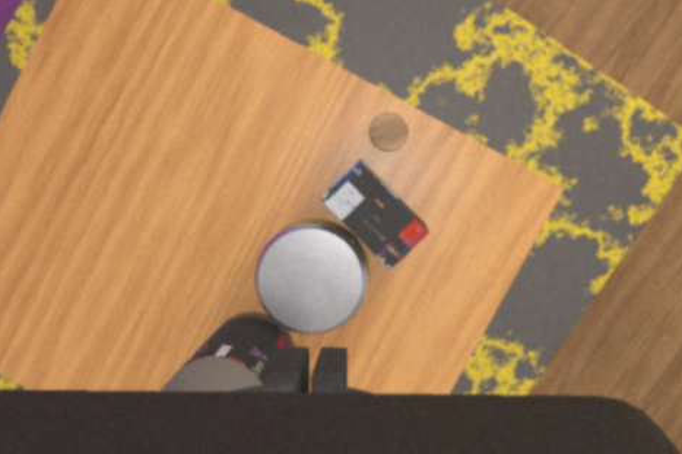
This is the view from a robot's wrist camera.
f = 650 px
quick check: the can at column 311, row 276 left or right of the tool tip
left
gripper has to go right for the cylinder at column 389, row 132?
yes
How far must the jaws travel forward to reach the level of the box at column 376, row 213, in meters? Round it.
around 0.30 meters
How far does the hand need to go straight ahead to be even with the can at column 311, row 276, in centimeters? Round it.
around 31 centimeters
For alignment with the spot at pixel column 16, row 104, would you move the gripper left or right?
left
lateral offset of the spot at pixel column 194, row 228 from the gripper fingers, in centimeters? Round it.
left by 14 centimeters
